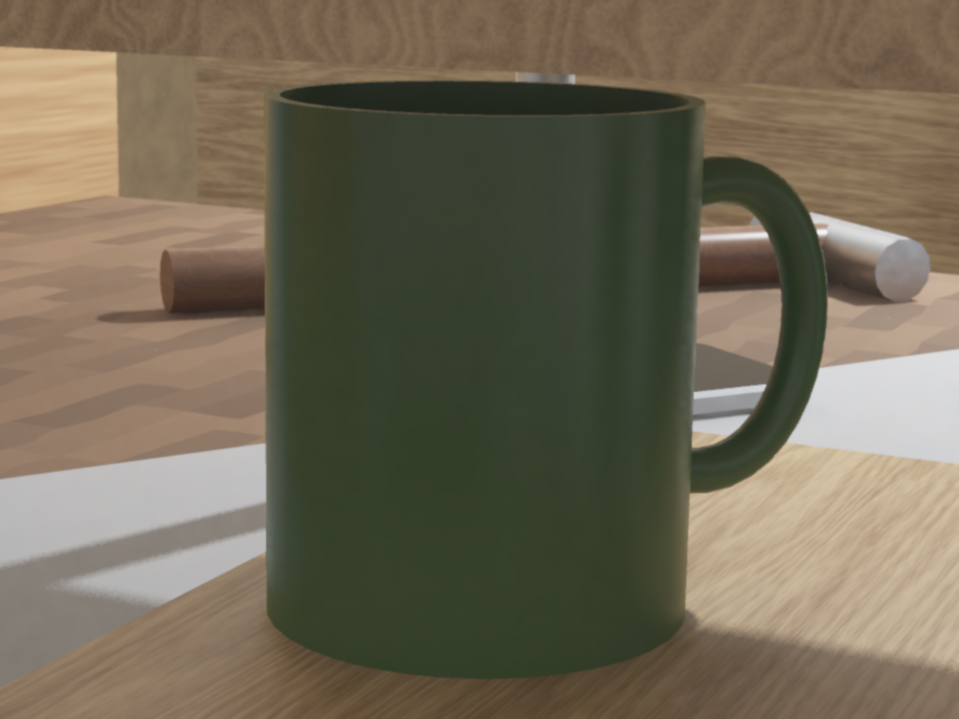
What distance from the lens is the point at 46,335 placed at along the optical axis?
755mm

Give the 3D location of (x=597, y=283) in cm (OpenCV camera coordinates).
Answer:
(2.1, -1.4, 37.1)

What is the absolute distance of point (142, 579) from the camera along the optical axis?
0.469 metres

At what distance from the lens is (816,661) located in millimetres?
394

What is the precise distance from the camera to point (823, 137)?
4387 mm

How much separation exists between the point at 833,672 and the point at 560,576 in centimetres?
5.6

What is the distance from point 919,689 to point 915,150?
3.989m

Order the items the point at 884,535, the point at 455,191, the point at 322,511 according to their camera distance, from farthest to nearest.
1. the point at 884,535
2. the point at 322,511
3. the point at 455,191

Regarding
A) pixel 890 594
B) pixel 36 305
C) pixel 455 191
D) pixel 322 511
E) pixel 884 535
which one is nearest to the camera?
pixel 455 191

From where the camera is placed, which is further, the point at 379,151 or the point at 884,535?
the point at 884,535

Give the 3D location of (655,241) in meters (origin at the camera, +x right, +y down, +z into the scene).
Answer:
(0.033, -0.022, 0.378)

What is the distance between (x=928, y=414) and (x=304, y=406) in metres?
0.312

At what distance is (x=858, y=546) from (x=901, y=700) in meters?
0.097

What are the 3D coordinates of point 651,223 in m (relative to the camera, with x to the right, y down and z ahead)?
(0.032, -0.025, 0.377)

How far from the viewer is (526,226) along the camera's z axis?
1.195 ft

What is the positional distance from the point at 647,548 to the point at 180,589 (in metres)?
0.123

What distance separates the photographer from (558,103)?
43.9 centimetres

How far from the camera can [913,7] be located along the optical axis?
225 mm

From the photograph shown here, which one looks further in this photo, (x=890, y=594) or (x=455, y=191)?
(x=890, y=594)

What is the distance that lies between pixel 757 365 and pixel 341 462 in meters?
0.314

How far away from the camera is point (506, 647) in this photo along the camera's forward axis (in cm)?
38.0

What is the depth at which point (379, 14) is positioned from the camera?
253 millimetres

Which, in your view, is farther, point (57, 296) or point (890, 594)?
point (57, 296)
